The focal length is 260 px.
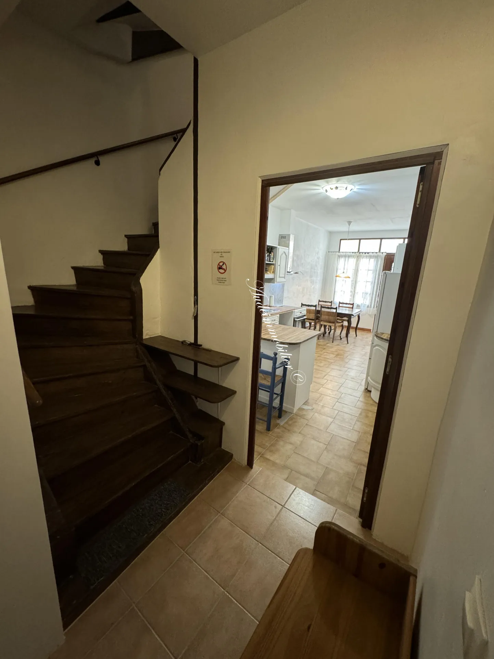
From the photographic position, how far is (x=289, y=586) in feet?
3.08

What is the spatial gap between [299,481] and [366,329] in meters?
6.89

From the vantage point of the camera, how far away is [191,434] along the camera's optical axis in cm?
203

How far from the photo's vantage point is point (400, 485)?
1423mm

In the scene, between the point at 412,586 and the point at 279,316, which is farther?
the point at 279,316

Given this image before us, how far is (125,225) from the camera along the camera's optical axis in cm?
291

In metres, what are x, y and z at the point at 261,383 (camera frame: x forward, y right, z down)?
(2.80, 0.15, 0.59)

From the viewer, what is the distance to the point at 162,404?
208 cm

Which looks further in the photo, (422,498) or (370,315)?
(370,315)

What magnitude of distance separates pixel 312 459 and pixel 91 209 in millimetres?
3216

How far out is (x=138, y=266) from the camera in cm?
242

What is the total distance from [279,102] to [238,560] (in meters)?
2.60

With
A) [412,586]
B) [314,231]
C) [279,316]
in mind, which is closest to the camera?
[412,586]

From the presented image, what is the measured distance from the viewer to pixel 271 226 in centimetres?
562

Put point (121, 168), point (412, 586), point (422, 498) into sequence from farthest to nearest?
point (121, 168)
point (422, 498)
point (412, 586)

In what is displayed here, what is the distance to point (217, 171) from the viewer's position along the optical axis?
1.79 meters

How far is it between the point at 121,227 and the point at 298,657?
133 inches

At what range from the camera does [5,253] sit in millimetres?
2205

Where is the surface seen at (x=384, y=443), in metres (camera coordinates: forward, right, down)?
(1.48, 0.79, 0.66)

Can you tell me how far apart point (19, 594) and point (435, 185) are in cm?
228

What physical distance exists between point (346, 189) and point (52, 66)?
3.32m

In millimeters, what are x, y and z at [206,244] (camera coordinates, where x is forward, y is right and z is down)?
(1948, -309, -642)

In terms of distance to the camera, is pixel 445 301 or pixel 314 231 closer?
pixel 445 301
